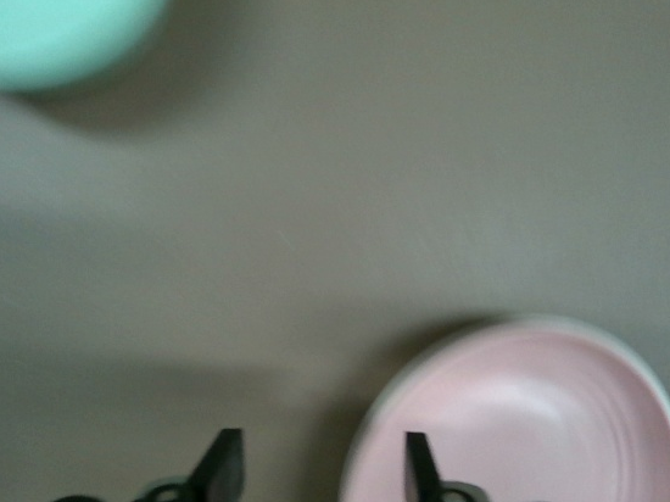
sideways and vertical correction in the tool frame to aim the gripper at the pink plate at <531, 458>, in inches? Right: 4.3in and down: 1.5in.
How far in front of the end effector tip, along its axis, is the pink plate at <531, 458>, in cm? Around 9.3cm.
